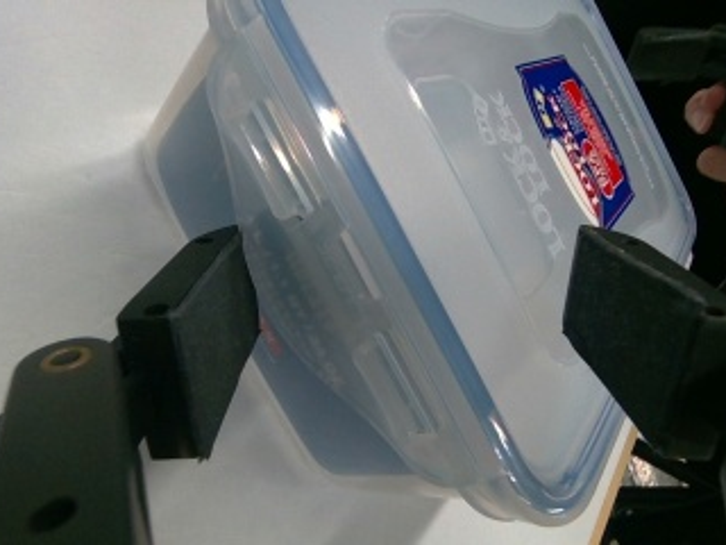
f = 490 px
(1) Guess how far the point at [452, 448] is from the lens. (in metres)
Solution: 0.09 m.
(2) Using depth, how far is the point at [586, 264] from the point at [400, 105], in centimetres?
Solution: Just about 5 cm.
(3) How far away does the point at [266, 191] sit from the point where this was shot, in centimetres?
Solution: 9 cm or so.
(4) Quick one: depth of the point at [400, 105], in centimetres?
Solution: I'd estimate 10 cm.
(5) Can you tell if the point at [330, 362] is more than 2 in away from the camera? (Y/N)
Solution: Y.
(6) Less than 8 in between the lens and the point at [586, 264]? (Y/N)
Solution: Y.
